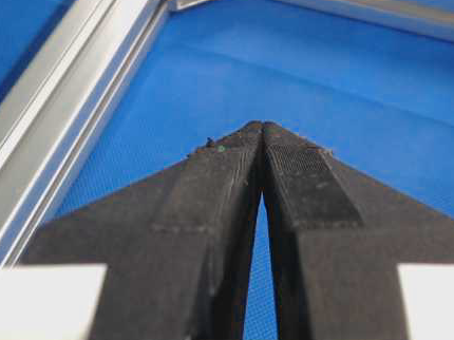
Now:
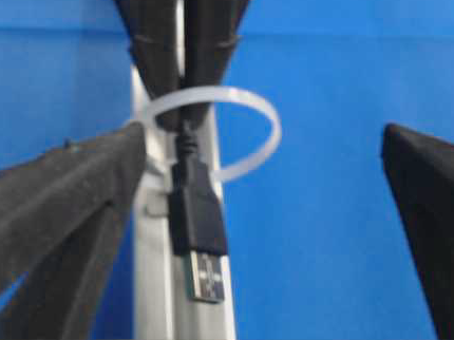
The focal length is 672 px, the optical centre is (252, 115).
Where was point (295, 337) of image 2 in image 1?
out of view
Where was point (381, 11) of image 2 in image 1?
out of view
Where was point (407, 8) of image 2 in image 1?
out of view
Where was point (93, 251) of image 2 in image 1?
on the gripper
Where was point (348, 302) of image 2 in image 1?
out of view
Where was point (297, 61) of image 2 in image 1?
out of view
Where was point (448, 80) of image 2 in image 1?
out of view
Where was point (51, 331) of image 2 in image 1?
on the gripper
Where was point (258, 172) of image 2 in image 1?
out of view
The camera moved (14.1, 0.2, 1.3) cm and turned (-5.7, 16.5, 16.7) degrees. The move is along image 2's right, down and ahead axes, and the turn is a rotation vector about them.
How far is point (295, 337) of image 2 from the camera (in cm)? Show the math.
In image 1: out of view, so can't triangulate
Depth ≈ 22.5 cm
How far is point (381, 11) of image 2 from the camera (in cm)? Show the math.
In image 1: out of view, so can't triangulate
Depth ≈ 32.2 cm
